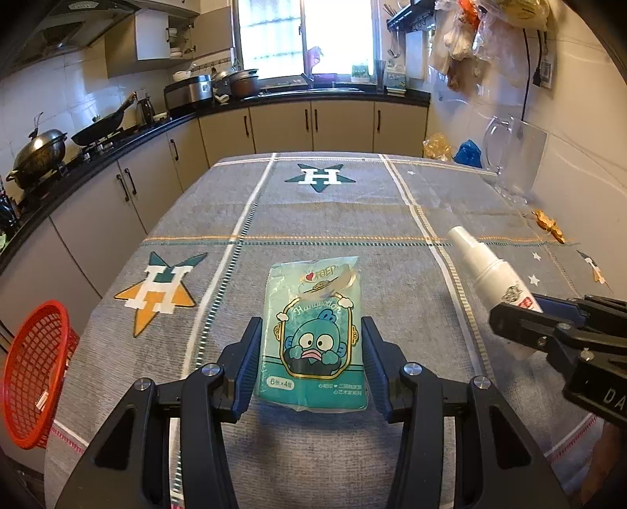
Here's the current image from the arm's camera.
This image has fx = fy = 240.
[request] Which one's further back, the point at <302, 139> or the white spray bottle @ <490, 270>? Reply in plain English.
[reply] For the point at <302, 139> versus the white spray bottle @ <490, 270>, the deeper object is the point at <302, 139>.
[request] depth check: the teal tissue pack @ <314, 337> beyond the point at <117, 361>? Reply YES or NO.
[reply] NO.
[request] Looking at this photo, would you say the point at <513, 334> is nearer to the camera than the point at <281, 121>? Reply YES or NO.
[reply] YES.
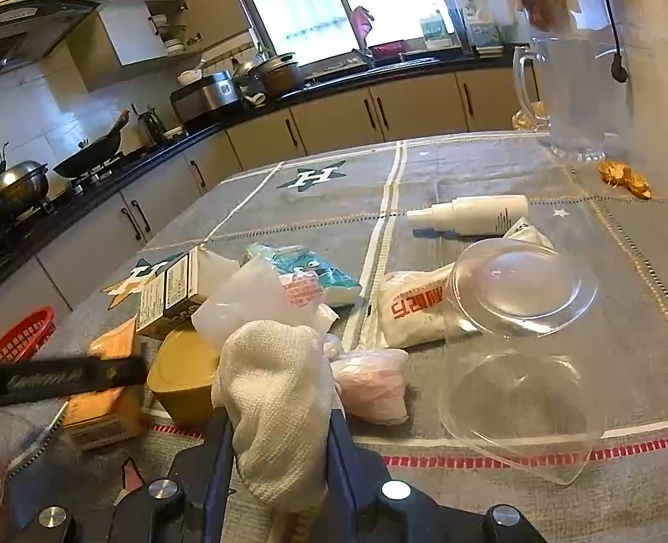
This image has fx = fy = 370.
[request] Which one's further back, the orange carton @ <102, 412> or the crumpled white paper towel @ <274, 388>? Reply in plain English.
[reply] For the orange carton @ <102, 412> versus the crumpled white paper towel @ <274, 388>, the deeper object is the orange carton.
[request] depth check: the pink-white plastic bag @ <372, 384> beyond the white spray bottle @ <468, 213>? Reply YES or NO.
[reply] NO.
[request] Looking at this photo, would you say the point at <305, 267> is nearer to the camera than the point at <11, 367>? Reply YES or NO.
[reply] NO.
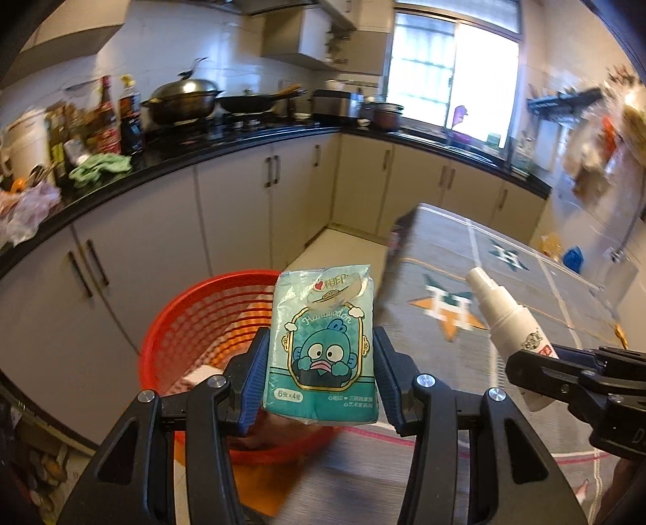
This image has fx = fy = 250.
[request] Which one's further back, the black counter @ <242, 137> or the teal tissue pack @ <323, 347>? Reply in plain English.
[reply] For the black counter @ <242, 137> versus the teal tissue pack @ <323, 347>, the deeper object is the black counter.
[request] depth check: the point at <238, 70> beyond the red basket @ <194, 323>? Reply YES or NO.
[reply] YES.
[request] Looking at this photo, would you say the point at <276, 195> is nearer to the camera than the point at <268, 91>? Reply YES or NO.
[reply] YES.
